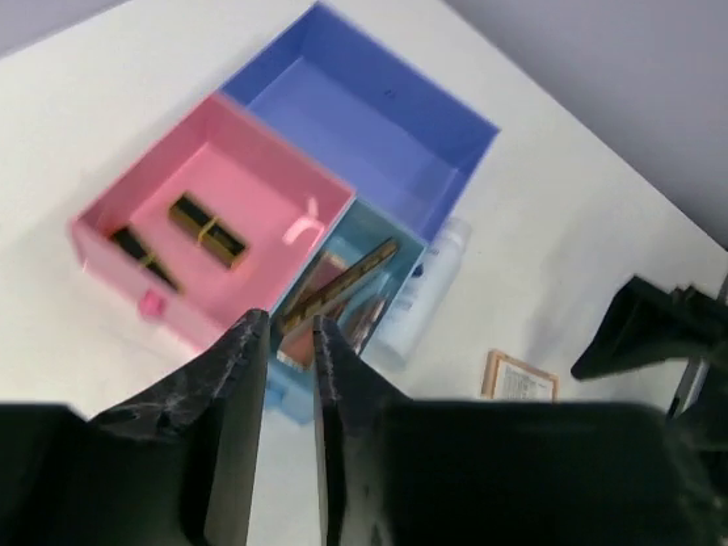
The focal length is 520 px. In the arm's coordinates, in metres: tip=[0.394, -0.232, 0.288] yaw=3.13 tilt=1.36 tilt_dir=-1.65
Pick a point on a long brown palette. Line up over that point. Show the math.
Long brown palette: at (341, 284)
Where the gripper would land: (204, 447)
Error right in the picture: about 0.088 m
Error up in the picture: about 0.114 m
Picture right, in the arm's axes = (cos(yaw), sin(yaw)) = (cos(3.13), sin(3.13)) = (-1.000, 0.012)
Picture up, in the arm's axes = (-sin(yaw), cos(yaw)) = (-0.012, -1.000)
Move = error right * picture right + error up * picture up = 0.088 * (-1.000, 0.012) + 0.114 * (-0.012, -1.000) = (-0.089, -0.113) m
New position = tip + move = (0.394, -0.232) + (-0.089, -0.113) = (0.305, -0.345) m
Length of the move = sqrt((-0.089)^2 + (-0.113)^2) = 0.144 m
Lined up to begin with (within 0.02 m)? 0.144 >= 0.02, so no
